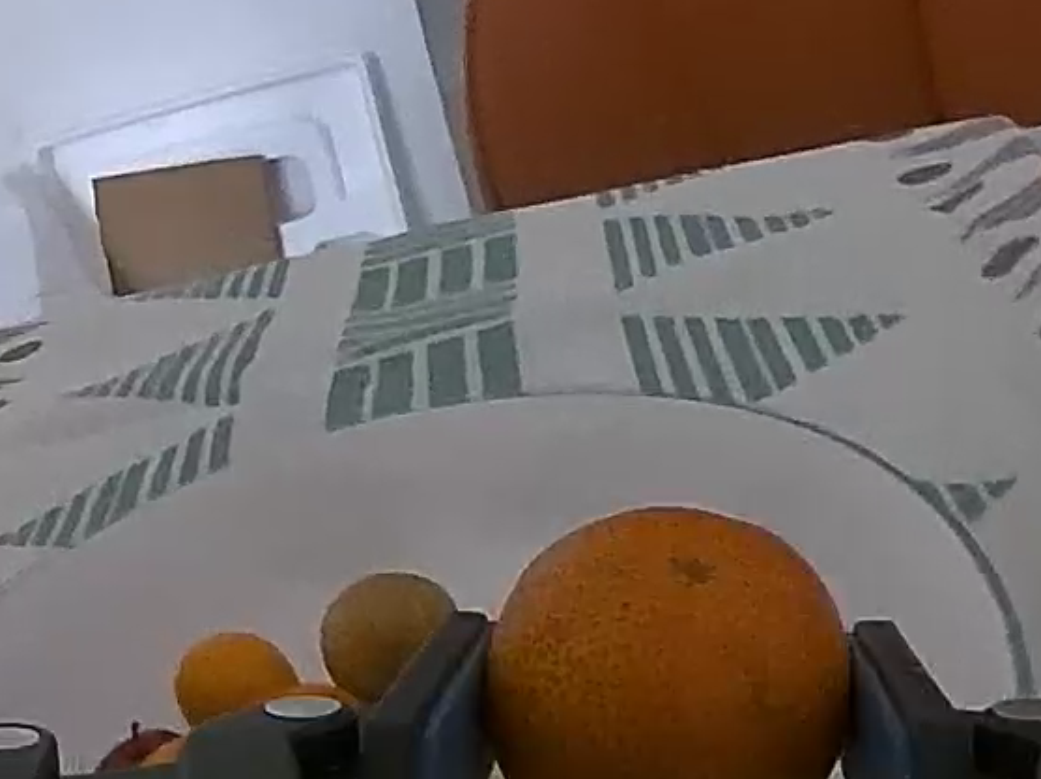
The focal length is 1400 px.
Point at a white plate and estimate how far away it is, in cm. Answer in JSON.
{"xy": [466, 492], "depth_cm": 27.9}
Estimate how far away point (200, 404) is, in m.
0.40
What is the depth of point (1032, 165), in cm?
40.7
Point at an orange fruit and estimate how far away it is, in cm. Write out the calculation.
Pixel: (662, 701)
Opposite edges: (486, 692), (847, 692)
Apparent size = 847 - 486 = 361 px
True size ≈ 3.2 cm
Depth = focal length · true size / apparent size = 1400 · 3.2 / 361 = 12.4 cm
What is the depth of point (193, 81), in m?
1.64
